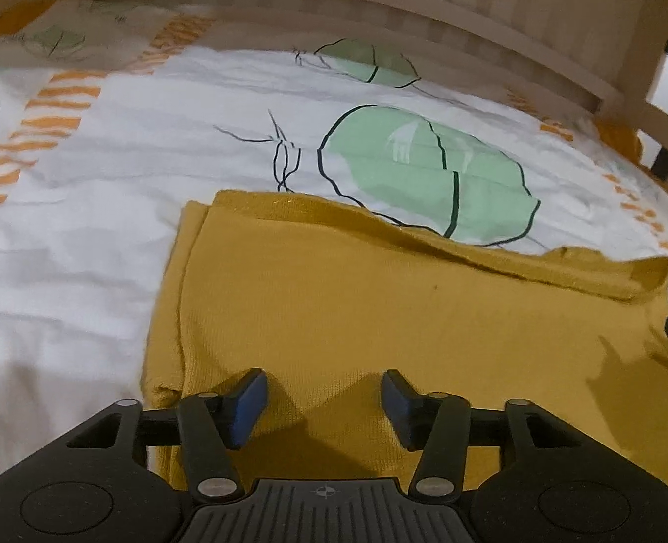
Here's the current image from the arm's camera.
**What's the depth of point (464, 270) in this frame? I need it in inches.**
8.6

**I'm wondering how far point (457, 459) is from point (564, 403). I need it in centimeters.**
14.2

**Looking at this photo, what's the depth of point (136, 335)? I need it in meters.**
0.151

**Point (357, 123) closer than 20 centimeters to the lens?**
no

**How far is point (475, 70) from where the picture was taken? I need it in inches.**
33.7

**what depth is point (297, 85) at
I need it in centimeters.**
49.7

